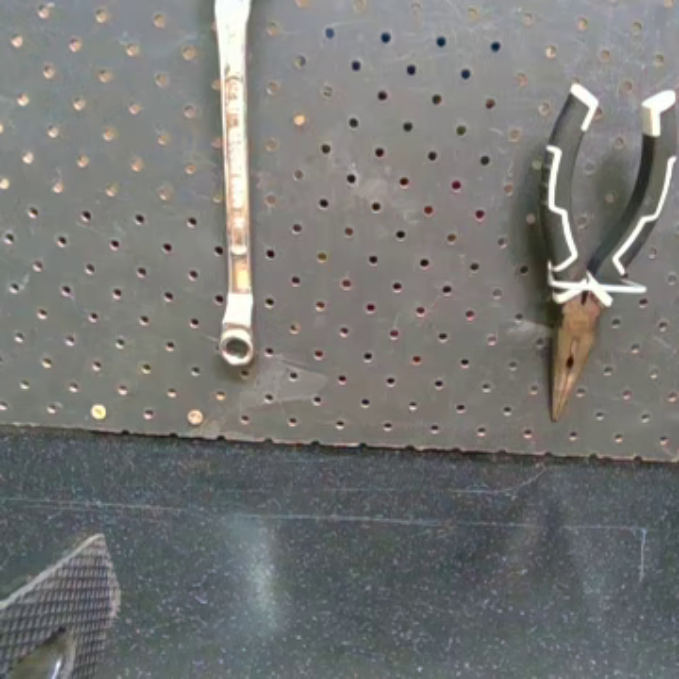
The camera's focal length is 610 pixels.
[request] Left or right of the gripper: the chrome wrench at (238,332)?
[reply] Pretty sure it's left.
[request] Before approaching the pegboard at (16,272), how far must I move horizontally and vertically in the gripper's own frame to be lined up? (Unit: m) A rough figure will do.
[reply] To center the pegboard at (16,272) on the tool axis, the gripper moves 0.20 meters to the left and 0.03 meters down.
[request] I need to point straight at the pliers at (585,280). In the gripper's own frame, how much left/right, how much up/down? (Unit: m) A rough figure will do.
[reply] To center the pliers at (585,280) on the tool axis, the gripper moves 0.08 meters to the right and 0.03 meters down.
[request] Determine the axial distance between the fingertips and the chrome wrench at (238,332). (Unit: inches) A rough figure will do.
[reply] 8 inches from the fingertips.
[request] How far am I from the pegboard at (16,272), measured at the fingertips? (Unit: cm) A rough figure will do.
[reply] 29 centimeters away.
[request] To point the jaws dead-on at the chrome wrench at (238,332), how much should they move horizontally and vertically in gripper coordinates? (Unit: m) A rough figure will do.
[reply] Go 0.09 meters to the left and 0.06 meters down.
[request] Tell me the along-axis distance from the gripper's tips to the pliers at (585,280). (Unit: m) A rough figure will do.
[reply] Approximately 0.21 meters.
